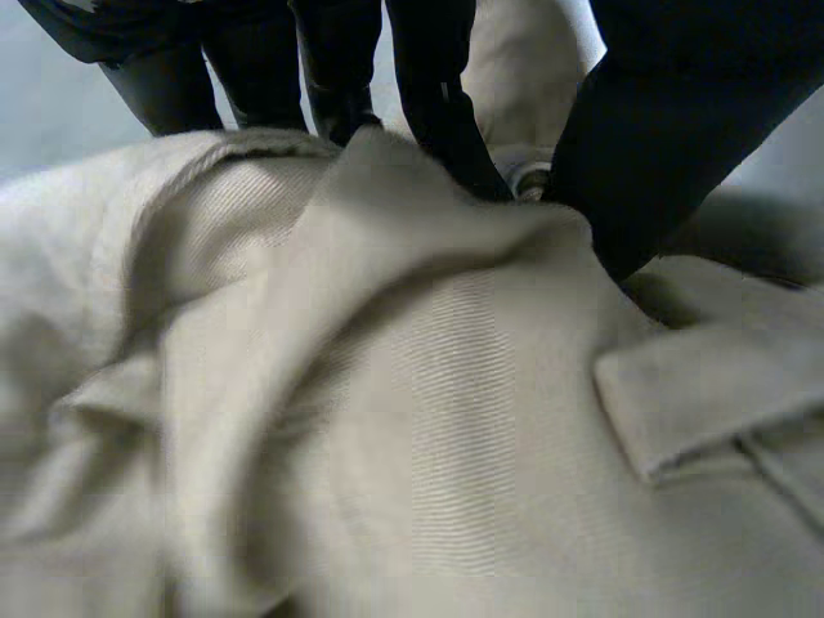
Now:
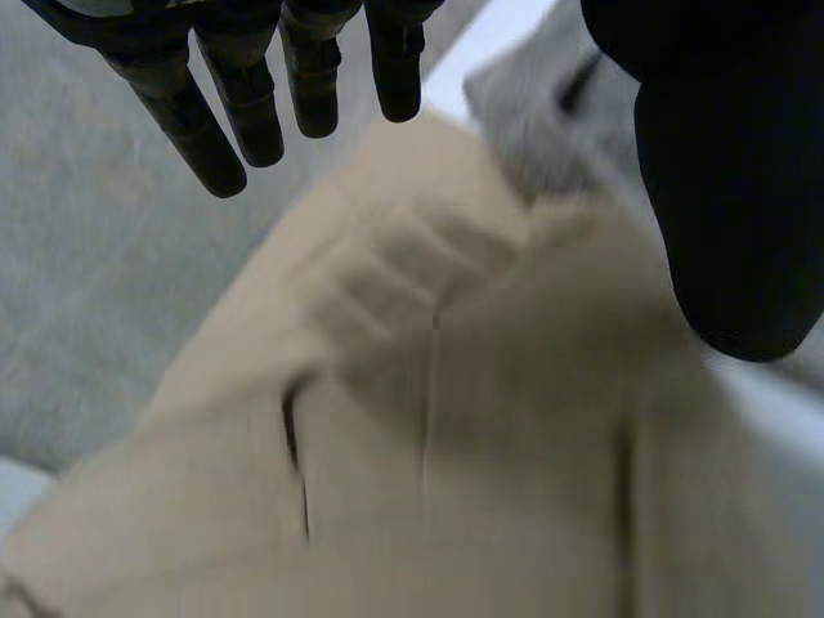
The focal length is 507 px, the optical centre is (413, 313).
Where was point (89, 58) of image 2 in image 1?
out of view
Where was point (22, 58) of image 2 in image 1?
out of view
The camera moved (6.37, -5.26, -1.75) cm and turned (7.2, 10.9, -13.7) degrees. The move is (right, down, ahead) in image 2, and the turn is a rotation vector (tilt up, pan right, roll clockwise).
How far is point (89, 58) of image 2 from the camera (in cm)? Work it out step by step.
Same point in image 1: out of view, so can't triangulate
Depth ≈ 39.7 cm
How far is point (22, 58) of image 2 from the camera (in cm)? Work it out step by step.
Same point in image 1: out of view, so can't triangulate
Depth ≈ 38.0 cm
